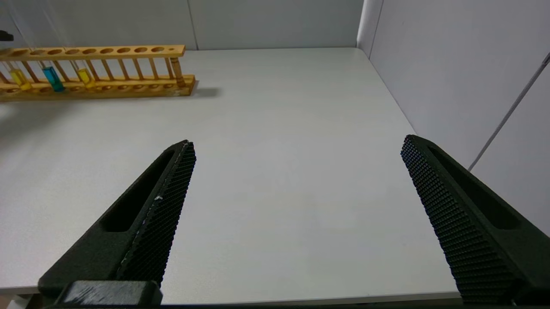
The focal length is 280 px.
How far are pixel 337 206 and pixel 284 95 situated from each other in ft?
0.983

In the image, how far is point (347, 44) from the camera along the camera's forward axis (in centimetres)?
78.0

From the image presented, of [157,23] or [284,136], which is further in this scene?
[157,23]

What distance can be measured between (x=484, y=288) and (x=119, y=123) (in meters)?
0.514

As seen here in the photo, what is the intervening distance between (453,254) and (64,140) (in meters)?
0.493

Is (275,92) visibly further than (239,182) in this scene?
Yes

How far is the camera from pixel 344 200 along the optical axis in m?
0.359

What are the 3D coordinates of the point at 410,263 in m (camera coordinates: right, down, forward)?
(0.140, 0.111, 0.292)

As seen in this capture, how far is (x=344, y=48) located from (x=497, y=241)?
0.795 meters

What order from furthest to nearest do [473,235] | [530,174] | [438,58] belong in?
[438,58] > [530,174] > [473,235]

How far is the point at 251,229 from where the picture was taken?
30.5 centimetres

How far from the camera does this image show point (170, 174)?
9.5 cm

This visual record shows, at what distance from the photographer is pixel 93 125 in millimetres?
455

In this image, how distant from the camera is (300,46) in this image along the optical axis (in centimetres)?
77.0

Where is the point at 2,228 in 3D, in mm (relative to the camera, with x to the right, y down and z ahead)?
(-262, 67, 266)

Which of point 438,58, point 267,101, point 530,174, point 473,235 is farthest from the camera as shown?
point 267,101

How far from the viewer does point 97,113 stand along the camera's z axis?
0.487m

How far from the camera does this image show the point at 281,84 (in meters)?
0.617

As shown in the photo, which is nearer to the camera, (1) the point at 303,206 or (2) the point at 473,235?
(2) the point at 473,235

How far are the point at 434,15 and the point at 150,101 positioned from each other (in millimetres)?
518

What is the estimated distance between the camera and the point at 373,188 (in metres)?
0.381

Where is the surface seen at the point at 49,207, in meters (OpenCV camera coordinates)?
(-0.242, 0.053, 0.295)

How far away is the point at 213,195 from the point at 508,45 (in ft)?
1.258
